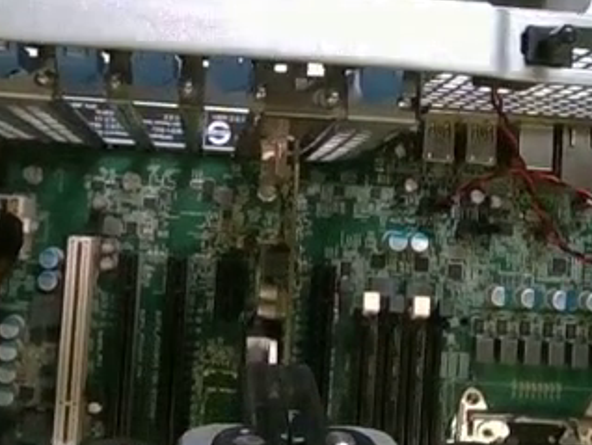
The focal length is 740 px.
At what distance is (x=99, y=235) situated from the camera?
12.05 inches

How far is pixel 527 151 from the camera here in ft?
0.994

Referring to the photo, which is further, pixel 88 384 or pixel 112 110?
pixel 88 384

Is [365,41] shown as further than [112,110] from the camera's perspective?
No

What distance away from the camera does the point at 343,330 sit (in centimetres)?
31.7

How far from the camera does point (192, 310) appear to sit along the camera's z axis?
31.1 cm

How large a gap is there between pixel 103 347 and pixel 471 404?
0.158m

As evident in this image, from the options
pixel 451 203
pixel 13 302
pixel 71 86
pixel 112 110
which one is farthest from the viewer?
pixel 451 203

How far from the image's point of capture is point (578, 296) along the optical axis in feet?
1.087

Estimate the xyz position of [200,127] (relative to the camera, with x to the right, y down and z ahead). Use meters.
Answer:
(-0.033, -0.032, 0.248)

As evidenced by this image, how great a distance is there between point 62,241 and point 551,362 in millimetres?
215

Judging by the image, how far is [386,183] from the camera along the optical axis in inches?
12.73

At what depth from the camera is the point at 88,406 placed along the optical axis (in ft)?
0.978

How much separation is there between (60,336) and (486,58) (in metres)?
0.210

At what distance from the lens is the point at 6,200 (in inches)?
11.06

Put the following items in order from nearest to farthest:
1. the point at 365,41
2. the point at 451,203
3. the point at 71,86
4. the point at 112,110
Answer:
1. the point at 365,41
2. the point at 71,86
3. the point at 112,110
4. the point at 451,203

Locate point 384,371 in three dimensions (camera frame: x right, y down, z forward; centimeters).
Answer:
(3.7, 6.3, 31.7)

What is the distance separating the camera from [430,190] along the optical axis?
0.324 metres

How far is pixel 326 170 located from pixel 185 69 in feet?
0.422

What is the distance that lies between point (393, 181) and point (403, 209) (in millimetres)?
13

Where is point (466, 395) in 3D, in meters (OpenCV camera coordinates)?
(0.072, 0.074, 0.323)

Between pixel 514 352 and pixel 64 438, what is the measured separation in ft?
0.631

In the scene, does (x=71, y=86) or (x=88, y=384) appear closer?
(x=71, y=86)
